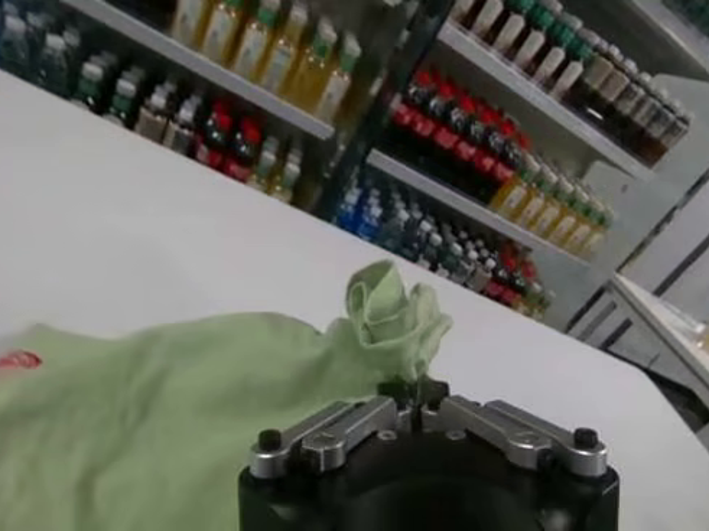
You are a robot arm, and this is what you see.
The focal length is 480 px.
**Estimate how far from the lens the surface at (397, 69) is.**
1.09 meters

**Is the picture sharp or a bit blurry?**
It is a bit soft and blurry, especially on the bottles in the background.

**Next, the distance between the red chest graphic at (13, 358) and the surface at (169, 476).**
0.10 meters

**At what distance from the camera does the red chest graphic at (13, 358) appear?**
0.26 meters

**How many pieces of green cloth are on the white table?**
There is one piece of green cloth.

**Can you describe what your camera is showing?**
Your gripper is holding a bunched-up part of a light green cloth over a white table, with shelves of bottled drinks in the background.

